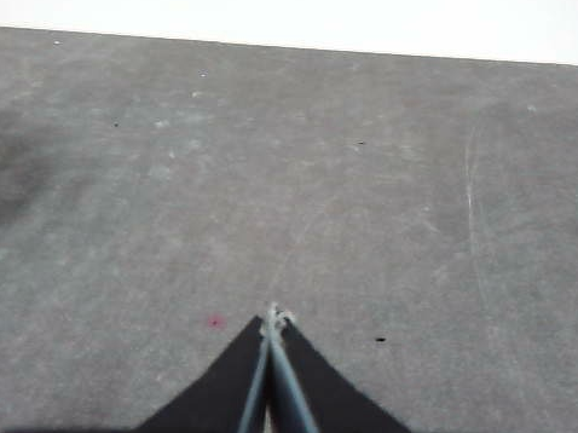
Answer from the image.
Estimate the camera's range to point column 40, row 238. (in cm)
about 34.9 cm
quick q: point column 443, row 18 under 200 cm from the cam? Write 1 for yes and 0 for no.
1
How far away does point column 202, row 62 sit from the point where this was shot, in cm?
about 66.9 cm
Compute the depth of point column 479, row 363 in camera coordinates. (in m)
about 0.285 m
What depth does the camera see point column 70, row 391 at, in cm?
about 25.3 cm
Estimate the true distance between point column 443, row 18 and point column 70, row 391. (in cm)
about 64.5 cm
